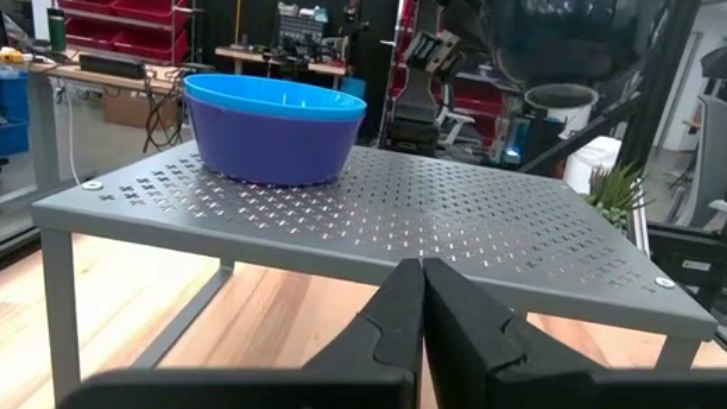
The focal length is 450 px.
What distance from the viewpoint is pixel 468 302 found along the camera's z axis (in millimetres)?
79

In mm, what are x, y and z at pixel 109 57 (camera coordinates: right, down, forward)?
(-1240, -718, 2249)

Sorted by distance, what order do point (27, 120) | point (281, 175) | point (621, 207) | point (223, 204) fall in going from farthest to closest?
point (27, 120) > point (621, 207) > point (281, 175) > point (223, 204)

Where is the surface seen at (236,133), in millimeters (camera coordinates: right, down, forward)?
(-73, -41, 262)

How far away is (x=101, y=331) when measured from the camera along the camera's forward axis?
371 millimetres

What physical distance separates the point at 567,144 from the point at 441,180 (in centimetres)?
46.8

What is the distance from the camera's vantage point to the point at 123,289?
42.8 cm

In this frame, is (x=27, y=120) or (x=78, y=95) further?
(x=78, y=95)

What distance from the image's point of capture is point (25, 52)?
2.318 meters

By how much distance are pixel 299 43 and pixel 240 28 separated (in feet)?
2.849

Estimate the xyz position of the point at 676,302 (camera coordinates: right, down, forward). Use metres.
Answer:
(0.150, 0.047, 0.208)

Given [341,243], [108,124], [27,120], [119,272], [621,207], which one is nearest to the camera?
[341,243]

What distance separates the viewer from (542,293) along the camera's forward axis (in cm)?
20.1

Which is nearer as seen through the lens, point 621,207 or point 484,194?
point 484,194

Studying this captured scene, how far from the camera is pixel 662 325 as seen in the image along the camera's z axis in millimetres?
199

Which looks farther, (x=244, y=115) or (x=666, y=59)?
(x=666, y=59)

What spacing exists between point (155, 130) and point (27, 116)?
2.819 feet

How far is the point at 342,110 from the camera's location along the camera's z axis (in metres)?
0.273

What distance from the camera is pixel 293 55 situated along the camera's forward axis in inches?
148.97

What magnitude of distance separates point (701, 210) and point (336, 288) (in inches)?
52.09

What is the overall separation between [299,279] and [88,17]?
5420 millimetres

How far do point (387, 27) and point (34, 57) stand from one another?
9.903 feet

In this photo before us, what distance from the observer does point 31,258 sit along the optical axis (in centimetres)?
45.7
